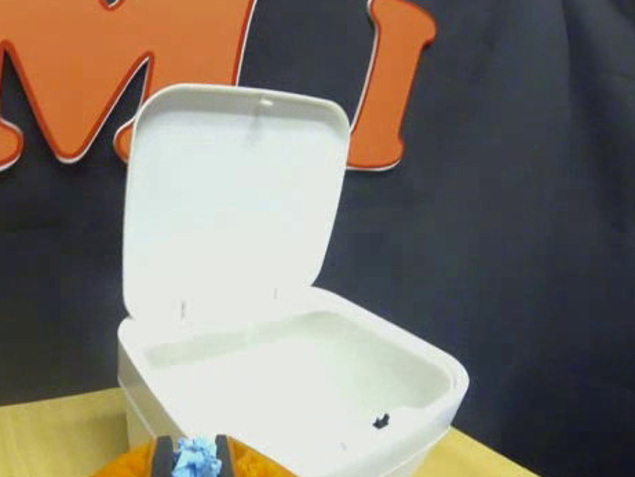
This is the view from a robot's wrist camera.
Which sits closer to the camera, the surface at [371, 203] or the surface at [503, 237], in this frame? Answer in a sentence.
Looking at the surface at [371, 203] and the surface at [503, 237], what sits nearer the lens is the surface at [371, 203].
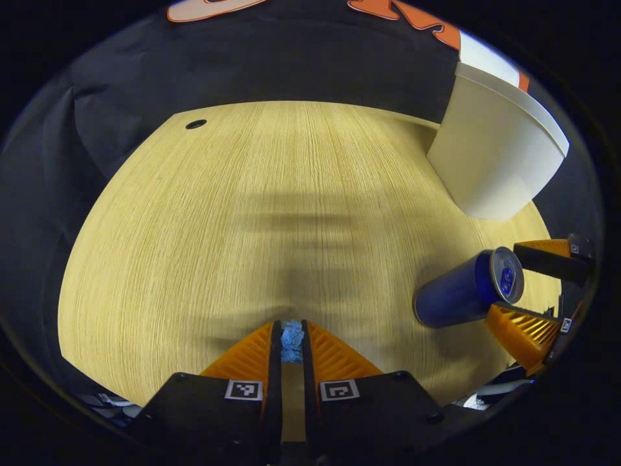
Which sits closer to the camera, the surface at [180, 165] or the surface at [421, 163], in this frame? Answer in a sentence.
Looking at the surface at [180, 165] and the surface at [421, 163], what sits nearer the lens is the surface at [180, 165].
